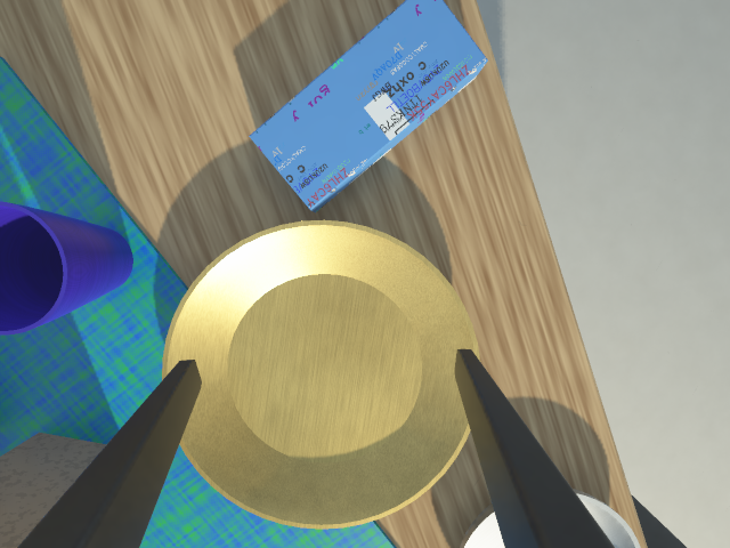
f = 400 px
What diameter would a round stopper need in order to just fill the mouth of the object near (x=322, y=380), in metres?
~0.153 m
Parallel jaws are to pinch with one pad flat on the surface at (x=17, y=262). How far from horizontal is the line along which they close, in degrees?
~8 deg
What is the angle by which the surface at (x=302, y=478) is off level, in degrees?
~28 deg
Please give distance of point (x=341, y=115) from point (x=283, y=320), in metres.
~0.105 m
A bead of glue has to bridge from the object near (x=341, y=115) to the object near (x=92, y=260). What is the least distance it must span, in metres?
~0.081 m
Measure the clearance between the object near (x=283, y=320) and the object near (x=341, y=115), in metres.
~0.005 m
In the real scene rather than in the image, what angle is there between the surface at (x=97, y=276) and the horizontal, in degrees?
~82 deg
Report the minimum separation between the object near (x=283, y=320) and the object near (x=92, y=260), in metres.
~0.032 m
